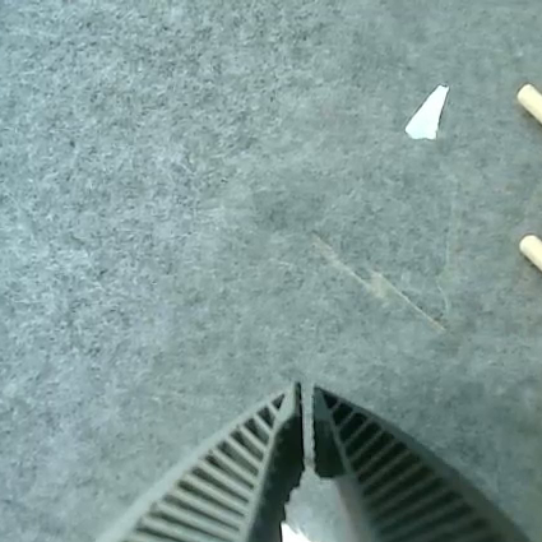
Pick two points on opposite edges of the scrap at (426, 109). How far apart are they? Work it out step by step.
True span ≈ 1.3 cm
Opposite edges: (419, 139), (431, 92)
Apparent span = √((431 - 419)² + (139 - 92)²) = 49 px
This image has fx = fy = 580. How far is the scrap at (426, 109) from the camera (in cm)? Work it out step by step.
Distance = focal length × true span / apparent span = 580 × 1.3 / 49 = 15.4 cm
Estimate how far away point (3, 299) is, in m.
0.159
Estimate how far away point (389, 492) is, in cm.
9.4
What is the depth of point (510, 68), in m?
0.149
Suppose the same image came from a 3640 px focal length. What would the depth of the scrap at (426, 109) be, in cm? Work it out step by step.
Distance = focal length × true span / apparent span = 3640 × 1.3 / 49 = 96.6 cm
